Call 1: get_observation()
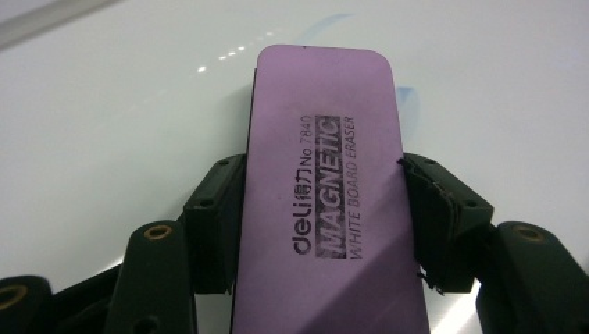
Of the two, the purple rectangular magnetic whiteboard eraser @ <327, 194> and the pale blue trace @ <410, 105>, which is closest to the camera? The purple rectangular magnetic whiteboard eraser.
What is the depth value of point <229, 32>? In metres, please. Roughly 0.155 metres.
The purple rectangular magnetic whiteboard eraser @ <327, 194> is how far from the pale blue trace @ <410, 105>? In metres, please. Roughly 0.082 metres.
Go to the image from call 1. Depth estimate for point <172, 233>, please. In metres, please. Roughly 0.061 metres.
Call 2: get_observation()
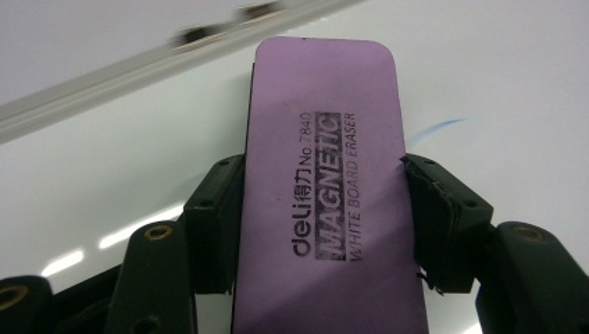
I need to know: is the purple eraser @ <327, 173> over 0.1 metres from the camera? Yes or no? No.
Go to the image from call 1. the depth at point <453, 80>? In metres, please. Roughly 0.150 metres.
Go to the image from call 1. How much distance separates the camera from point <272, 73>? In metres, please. Roughly 0.100 metres.
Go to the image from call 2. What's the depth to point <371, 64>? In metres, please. Roughly 0.100 metres.
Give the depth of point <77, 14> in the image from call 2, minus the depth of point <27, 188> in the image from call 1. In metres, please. 0.040 metres.
